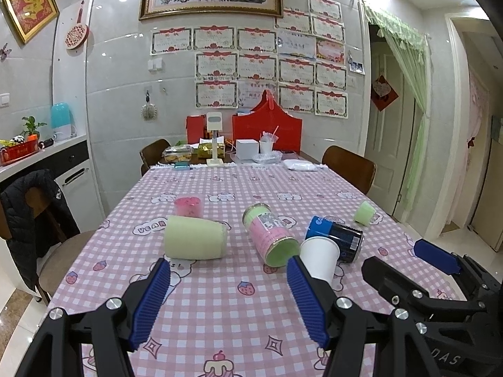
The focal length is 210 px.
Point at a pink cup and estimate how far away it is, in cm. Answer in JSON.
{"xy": [186, 206], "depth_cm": 43.9}
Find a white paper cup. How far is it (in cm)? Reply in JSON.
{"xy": [319, 256], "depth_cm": 30.3}
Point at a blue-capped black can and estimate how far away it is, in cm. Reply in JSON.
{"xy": [347, 239], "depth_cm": 34.6}
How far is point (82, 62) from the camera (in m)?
1.018
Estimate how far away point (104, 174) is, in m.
1.451
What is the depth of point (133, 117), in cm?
128.3
